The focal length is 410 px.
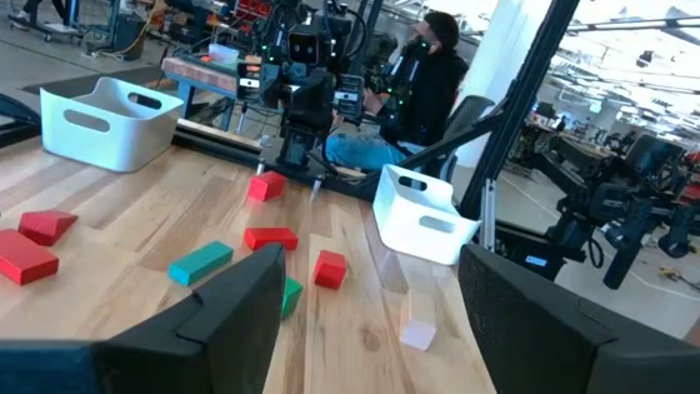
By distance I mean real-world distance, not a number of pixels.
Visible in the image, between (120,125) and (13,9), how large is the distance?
226.05 inches

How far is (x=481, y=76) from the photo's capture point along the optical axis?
3119 millimetres

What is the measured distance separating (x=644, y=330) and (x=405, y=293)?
0.45 meters

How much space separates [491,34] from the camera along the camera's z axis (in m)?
3.08

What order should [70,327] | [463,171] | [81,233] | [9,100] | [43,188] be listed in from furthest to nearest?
[463,171], [9,100], [43,188], [81,233], [70,327]

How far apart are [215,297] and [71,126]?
570 mm

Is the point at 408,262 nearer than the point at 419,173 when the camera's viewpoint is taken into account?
Yes

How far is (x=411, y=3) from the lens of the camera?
3978 millimetres

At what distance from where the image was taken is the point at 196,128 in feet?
2.62

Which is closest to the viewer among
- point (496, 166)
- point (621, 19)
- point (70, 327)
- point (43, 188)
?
point (70, 327)

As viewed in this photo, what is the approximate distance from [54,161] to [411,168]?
0.57m

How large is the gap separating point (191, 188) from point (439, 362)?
1.325ft

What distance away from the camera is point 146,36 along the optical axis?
158.94 inches

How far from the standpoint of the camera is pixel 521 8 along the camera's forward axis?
295.8 centimetres

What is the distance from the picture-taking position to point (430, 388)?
367mm

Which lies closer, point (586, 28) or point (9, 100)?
point (9, 100)

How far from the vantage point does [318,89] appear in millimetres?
611

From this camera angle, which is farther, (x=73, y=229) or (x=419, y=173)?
(x=419, y=173)

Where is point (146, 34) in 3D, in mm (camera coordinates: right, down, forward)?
(-2054, -1643, 4015)

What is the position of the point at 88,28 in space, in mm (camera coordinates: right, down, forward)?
(-2842, -1832, 4285)

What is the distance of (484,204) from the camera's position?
0.79 m

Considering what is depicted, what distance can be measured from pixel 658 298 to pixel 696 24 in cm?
250.4

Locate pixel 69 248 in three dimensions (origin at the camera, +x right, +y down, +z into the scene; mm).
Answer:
(-265, 48, 374)
